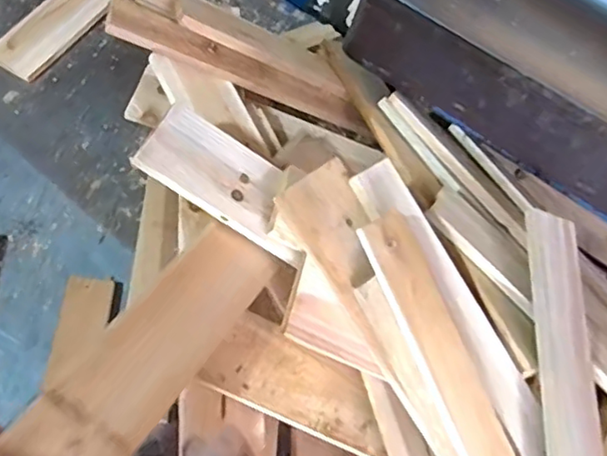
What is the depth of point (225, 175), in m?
0.59
